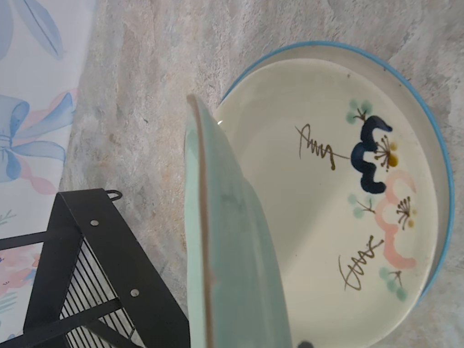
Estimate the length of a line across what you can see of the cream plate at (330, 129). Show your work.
Actual span: about 18.5 cm
Edge pixels: (300, 43), (396, 325)
Apparent span = sqrt((396 - 300)^2 + (325 - 43)^2) = 298 px
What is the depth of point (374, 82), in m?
0.184
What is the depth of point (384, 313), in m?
0.196
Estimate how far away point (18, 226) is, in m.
0.550
